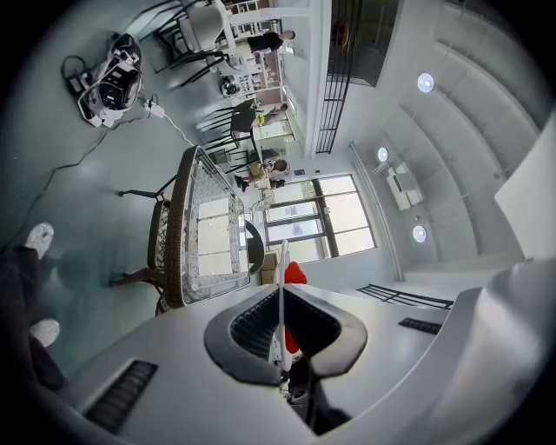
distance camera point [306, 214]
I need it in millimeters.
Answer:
4902
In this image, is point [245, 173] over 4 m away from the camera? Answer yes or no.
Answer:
No
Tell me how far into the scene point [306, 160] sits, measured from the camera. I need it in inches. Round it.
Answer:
207
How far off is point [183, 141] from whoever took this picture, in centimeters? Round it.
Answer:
108
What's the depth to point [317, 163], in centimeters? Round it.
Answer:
520
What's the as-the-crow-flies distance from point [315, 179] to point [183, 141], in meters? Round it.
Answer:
4.99
